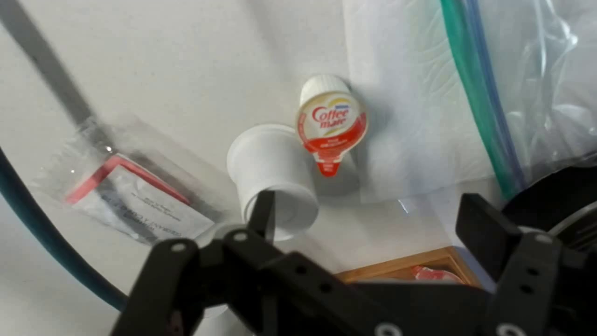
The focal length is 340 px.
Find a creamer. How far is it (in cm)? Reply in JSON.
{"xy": [332, 121], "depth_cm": 15.8}
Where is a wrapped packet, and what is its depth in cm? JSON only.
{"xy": [144, 200], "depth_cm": 18.8}
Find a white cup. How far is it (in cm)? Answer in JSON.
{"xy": [268, 172], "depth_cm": 15.8}
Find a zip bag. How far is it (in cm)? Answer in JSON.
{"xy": [555, 93], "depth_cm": 20.7}
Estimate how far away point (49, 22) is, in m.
0.139
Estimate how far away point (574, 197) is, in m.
0.232
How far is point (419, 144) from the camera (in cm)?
20.9
